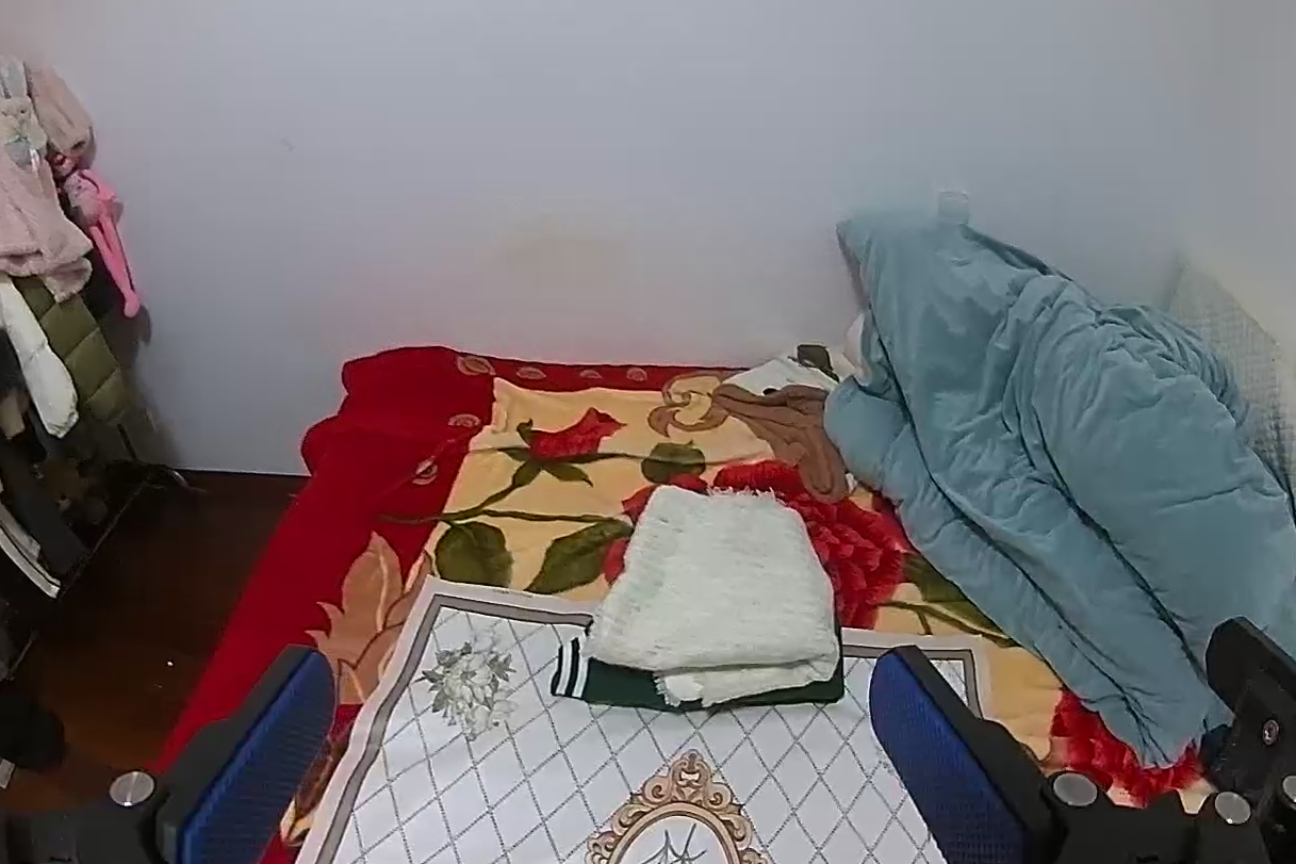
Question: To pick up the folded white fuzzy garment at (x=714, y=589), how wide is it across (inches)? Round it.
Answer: 11in

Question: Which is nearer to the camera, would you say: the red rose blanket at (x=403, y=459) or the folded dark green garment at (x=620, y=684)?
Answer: the folded dark green garment

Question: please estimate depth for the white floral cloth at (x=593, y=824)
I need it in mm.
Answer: 660mm

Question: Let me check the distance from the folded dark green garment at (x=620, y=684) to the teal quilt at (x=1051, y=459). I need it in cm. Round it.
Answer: 73cm

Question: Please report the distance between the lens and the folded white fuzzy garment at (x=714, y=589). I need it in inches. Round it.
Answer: 30in

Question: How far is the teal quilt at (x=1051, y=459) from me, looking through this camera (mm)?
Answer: 826mm

